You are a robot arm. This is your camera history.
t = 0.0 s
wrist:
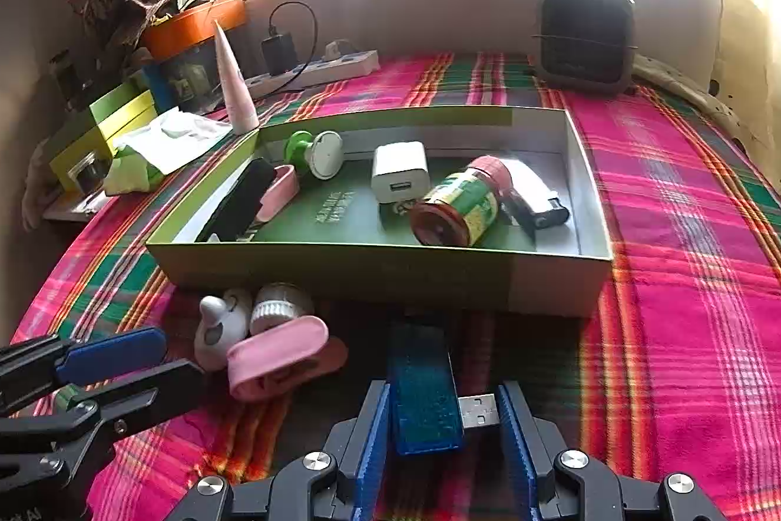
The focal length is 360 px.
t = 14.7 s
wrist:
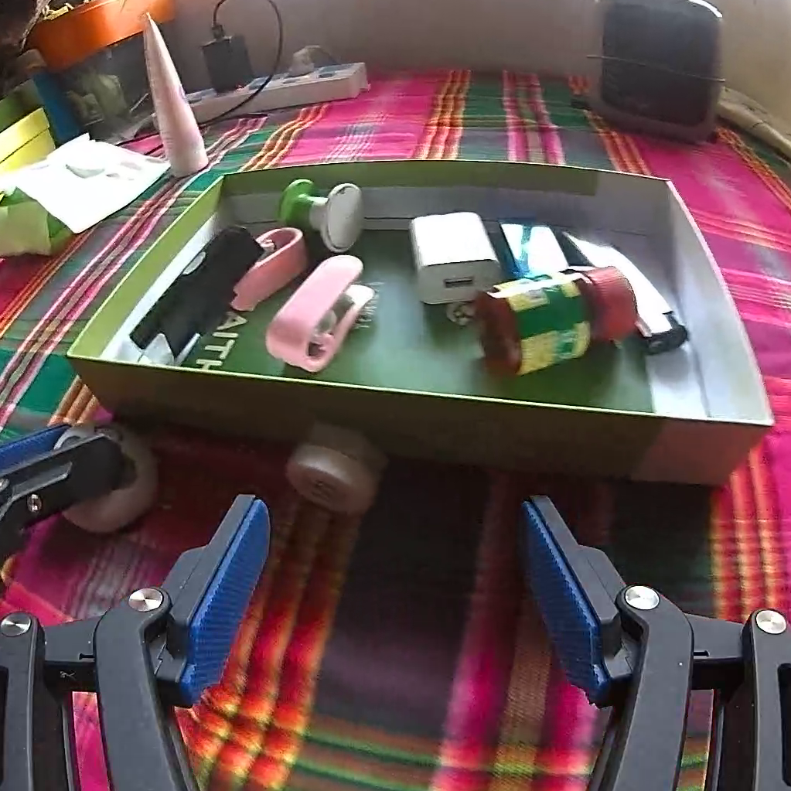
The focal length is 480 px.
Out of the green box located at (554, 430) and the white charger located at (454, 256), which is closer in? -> green box
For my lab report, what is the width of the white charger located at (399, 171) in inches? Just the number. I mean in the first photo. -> 1.3
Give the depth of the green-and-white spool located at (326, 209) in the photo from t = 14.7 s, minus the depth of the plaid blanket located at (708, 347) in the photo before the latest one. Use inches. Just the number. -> 2.9
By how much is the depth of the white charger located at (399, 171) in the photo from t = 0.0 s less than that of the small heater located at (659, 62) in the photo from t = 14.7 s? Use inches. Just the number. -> 2.9
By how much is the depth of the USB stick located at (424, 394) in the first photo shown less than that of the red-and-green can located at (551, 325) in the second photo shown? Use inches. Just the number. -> 1.2
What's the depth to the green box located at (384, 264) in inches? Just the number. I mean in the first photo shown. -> 5.5
